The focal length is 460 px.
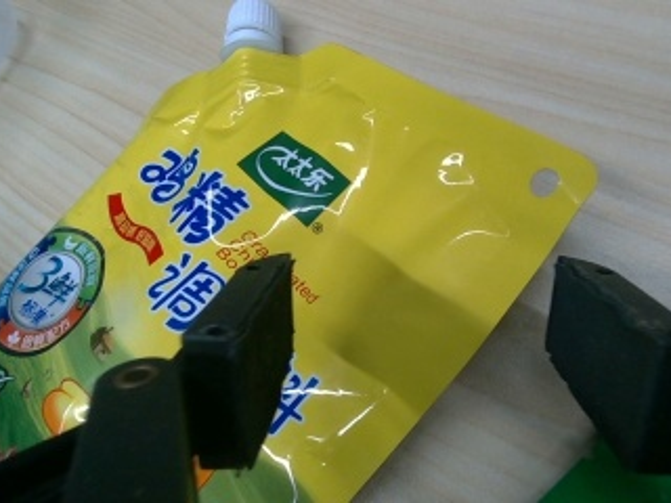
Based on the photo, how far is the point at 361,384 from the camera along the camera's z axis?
4.42 inches

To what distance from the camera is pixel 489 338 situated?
0.119 meters

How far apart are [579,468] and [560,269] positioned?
0.047 meters

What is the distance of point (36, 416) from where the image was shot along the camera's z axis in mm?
134

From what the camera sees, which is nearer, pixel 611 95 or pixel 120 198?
pixel 611 95

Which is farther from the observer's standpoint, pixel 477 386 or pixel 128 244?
pixel 128 244

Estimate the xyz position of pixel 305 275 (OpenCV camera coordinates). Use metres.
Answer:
(-0.008, 0.007, 0.130)

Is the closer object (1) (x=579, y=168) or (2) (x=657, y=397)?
(2) (x=657, y=397)

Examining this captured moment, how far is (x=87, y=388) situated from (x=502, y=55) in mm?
158

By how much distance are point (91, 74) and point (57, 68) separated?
0.073 ft

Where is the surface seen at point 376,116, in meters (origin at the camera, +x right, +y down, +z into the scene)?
(0.013, -0.041, 0.137)

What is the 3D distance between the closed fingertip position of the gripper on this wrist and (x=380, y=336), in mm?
17

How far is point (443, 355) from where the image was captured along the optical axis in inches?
4.17

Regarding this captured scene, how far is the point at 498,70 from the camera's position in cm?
14.1

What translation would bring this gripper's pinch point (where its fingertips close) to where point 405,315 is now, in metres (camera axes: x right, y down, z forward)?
(-0.002, 0.009, 0.001)

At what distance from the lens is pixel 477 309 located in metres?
0.105

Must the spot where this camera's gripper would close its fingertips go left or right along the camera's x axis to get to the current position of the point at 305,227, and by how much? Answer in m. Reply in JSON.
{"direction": "left", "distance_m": 0.028}

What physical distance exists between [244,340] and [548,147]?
86mm

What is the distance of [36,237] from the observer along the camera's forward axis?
0.629ft

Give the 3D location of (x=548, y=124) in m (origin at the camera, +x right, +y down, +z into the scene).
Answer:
(0.064, -0.038, 0.130)

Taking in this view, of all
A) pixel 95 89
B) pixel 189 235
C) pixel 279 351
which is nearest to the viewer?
pixel 279 351

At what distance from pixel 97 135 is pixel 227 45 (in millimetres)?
74

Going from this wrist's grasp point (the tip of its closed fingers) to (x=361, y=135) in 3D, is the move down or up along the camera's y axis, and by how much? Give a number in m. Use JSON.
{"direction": "up", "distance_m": 0.042}

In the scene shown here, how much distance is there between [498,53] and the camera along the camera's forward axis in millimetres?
143

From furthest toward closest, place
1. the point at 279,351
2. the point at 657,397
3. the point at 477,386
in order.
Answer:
the point at 477,386 > the point at 279,351 > the point at 657,397

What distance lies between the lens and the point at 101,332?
0.137 m

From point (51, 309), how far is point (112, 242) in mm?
27
